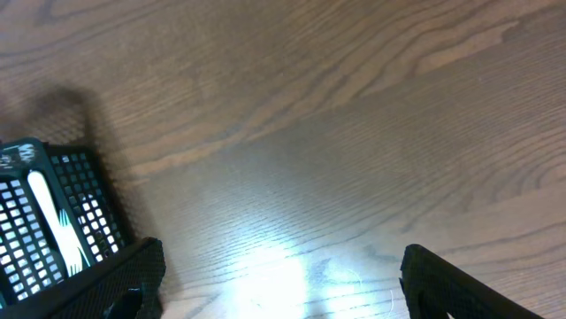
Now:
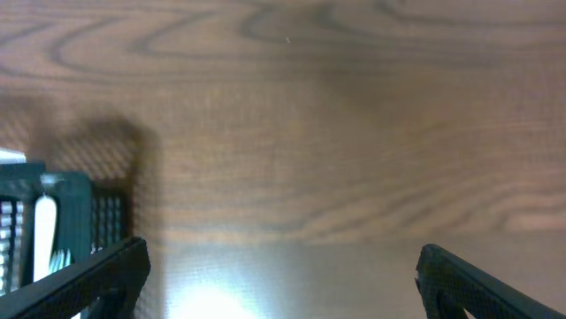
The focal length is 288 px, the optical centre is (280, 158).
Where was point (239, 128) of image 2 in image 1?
[158, 61]
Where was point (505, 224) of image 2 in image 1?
[418, 68]
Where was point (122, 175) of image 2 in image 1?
[81, 134]
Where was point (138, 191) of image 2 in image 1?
[99, 144]
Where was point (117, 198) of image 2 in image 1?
[82, 154]
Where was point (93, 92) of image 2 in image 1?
[26, 72]
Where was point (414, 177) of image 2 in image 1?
[324, 52]
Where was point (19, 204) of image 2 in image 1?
[14, 182]
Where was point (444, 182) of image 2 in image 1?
[353, 47]
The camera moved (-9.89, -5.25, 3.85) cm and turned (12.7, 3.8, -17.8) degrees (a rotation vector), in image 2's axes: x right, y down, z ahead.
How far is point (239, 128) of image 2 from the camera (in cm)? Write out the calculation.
Match in image 1: (158, 61)
Lens distortion: small
Corrected for the turn = (158, 61) rotated by (-12.7, -3.8, 17.8) degrees = (168, 92)
Disparity in x = 168 - 239 = -71 px
Pixels from centre = 168 - 280 = -112 px
Depth = (focal length * move right - pixels from centre * move ahead) / disparity = (288 * (-9.89) - (-112) * 3.85) / (-71) = (-2848.32 - (-431.2)) / (-71) = -2417.12 / (-71) = 34.0 cm
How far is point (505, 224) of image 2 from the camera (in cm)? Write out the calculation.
Match in image 1: (418, 68)
Lens distortion: small
Corrected for the turn = (418, 68) rotated by (-12.7, -3.8, 17.8) degrees = (402, 176)
Disparity in x = 402 - 505 = -103 px
Pixels from centre = 402 - 280 = 122 px
Depth = (focal length * move right - pixels from centre * move ahead) / disparity = (288 * (-9.89) - 122 * 3.85) / (-103) = (-2848.32 - 469.7) / (-103) = -3318.02 / (-103) = 32.2 cm
